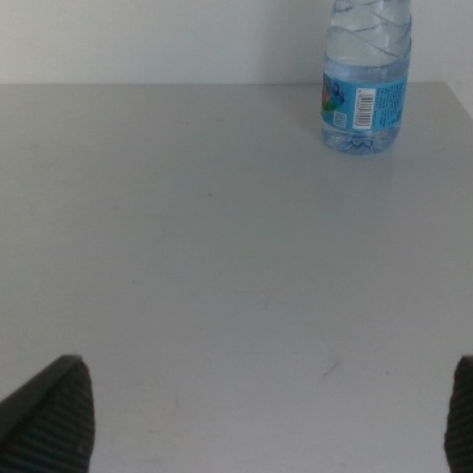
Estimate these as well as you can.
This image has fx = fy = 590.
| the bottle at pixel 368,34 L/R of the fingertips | right |
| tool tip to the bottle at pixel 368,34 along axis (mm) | 350 |
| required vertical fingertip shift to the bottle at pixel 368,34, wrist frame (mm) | up by 58 |
